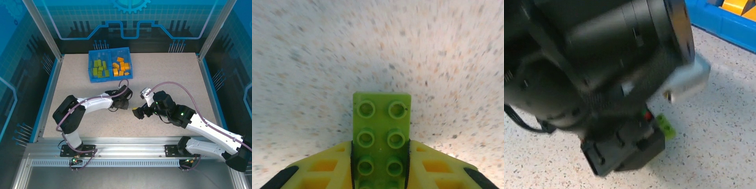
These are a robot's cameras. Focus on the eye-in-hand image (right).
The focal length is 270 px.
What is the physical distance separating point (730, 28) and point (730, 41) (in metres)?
0.023

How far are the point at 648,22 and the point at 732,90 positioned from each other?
0.299 metres

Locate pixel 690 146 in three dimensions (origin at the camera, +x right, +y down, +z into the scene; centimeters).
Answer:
(7.6, 6.5, 33.5)

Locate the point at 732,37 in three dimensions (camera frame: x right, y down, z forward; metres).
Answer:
(0.146, -0.081, 0.397)

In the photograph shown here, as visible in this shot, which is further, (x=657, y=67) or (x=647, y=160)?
(x=647, y=160)

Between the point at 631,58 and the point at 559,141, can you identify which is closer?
the point at 631,58

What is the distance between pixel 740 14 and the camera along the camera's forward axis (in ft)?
1.386

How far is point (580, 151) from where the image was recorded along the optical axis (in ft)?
1.129

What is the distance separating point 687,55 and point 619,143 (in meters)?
0.111

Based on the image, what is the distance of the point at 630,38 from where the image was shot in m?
0.118

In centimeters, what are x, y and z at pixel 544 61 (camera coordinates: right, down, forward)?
(-4.4, -1.7, 14.3)

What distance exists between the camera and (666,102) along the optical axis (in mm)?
376

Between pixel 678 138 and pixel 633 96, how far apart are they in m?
0.222

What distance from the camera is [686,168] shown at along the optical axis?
0.319 m

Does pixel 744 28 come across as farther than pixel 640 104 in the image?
Yes

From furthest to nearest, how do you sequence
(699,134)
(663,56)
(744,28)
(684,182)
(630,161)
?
(744,28) > (699,134) > (684,182) > (630,161) > (663,56)

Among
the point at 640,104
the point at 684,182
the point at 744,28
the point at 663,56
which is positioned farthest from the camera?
the point at 744,28

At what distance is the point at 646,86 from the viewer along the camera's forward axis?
129 mm

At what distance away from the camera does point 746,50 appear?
419 millimetres

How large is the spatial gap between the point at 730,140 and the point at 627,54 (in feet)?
0.847

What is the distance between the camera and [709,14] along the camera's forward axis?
395 mm

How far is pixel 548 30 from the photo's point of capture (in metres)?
0.121

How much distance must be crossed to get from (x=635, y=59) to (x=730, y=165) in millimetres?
247
